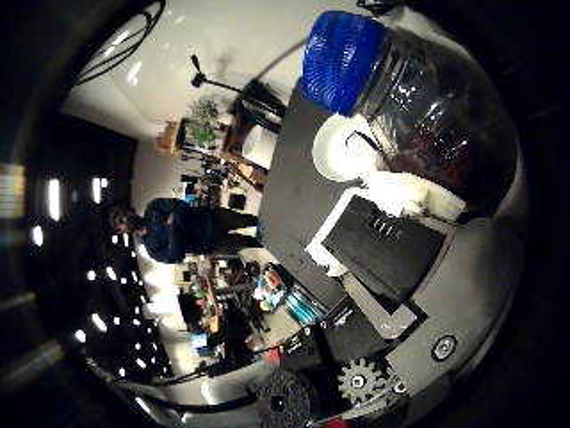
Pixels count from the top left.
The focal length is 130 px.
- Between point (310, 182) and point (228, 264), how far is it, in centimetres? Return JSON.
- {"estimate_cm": 330.1}
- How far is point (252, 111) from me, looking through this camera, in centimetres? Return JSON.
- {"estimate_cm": 101.2}
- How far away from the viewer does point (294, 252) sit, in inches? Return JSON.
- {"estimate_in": 18.0}
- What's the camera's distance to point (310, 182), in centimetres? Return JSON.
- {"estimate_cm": 43.4}
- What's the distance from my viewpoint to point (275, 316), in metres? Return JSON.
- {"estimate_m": 1.865}
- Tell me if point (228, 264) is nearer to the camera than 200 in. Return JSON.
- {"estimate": true}
